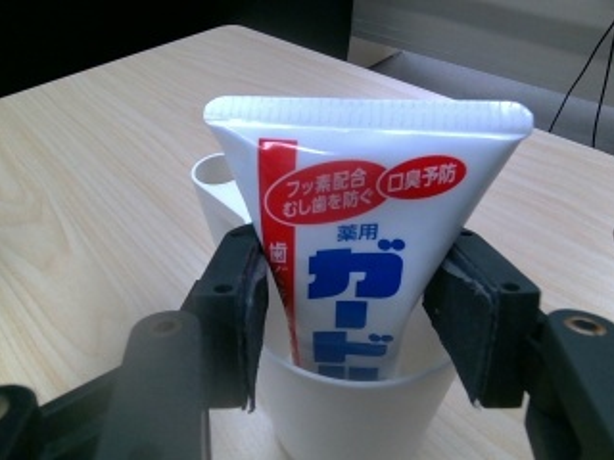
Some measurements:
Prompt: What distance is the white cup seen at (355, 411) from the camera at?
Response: 10.5 cm

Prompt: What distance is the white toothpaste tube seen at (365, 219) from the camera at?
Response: 7.5 cm

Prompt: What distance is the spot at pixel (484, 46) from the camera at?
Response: 133.0 cm

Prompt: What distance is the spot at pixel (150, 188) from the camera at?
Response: 31.6 cm

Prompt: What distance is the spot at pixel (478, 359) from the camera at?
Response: 7.5 cm

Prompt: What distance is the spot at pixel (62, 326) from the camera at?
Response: 22.9 cm

